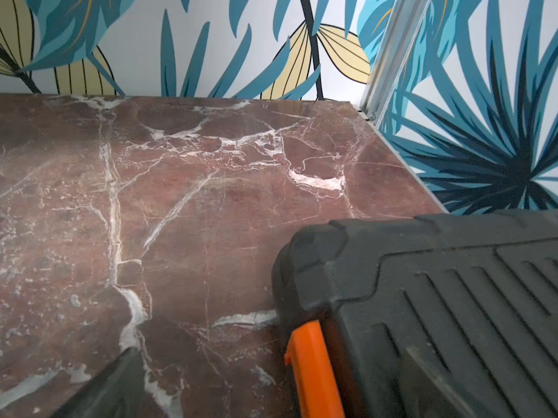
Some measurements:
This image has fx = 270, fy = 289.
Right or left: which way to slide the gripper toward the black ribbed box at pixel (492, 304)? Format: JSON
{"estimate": "right"}
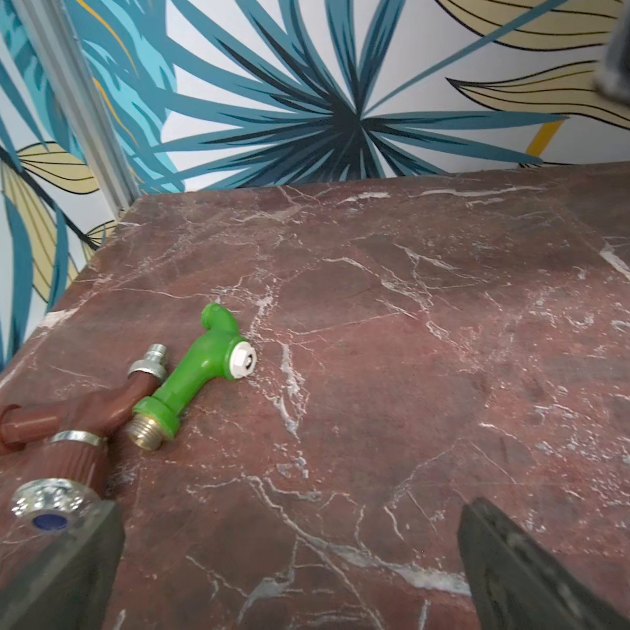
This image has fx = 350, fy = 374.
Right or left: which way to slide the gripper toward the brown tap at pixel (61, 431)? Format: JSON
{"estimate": "left"}
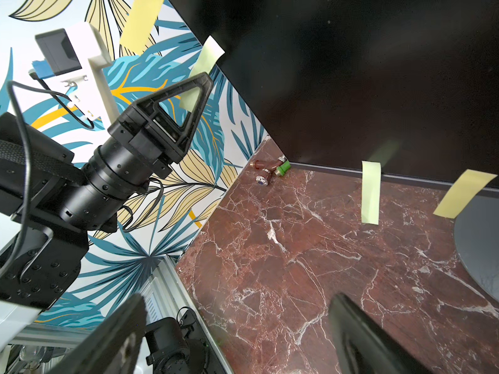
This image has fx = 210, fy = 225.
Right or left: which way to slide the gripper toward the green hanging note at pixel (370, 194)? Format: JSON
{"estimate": "right"}
